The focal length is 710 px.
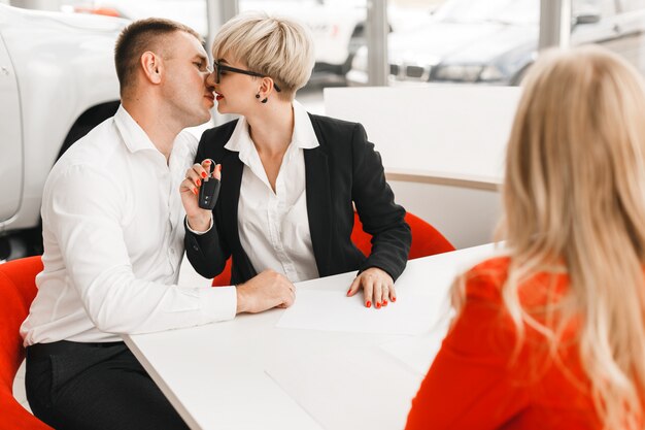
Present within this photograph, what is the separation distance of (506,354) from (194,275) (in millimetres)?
3053

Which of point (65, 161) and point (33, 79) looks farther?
point (33, 79)

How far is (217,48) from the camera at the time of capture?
2004mm

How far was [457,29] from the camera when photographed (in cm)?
439

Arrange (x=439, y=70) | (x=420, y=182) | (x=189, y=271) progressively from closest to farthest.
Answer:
(x=420, y=182) < (x=189, y=271) < (x=439, y=70)

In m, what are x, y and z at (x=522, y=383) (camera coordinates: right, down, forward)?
(0.22, 0.19, 0.79)

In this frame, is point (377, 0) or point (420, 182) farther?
point (377, 0)

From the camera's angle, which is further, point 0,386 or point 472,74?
point 472,74

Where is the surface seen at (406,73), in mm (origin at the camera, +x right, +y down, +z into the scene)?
(553, -930, 4703)

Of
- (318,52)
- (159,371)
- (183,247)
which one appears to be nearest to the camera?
(159,371)

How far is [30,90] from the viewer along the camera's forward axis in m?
3.36

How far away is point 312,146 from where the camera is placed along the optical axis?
2.00 m

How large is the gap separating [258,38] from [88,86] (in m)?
1.90

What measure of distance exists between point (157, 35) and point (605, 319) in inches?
60.5

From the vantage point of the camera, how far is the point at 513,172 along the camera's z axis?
31.5 inches

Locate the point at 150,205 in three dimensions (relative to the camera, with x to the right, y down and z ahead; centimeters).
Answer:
(-44, -2, 184)

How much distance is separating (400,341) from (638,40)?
2507 mm

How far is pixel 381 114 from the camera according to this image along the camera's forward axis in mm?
3402

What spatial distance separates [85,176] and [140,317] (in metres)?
0.38

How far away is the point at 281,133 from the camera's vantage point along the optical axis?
6.77ft

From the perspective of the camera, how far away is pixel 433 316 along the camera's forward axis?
154 cm

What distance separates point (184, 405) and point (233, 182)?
0.93 m

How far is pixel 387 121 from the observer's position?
340 centimetres
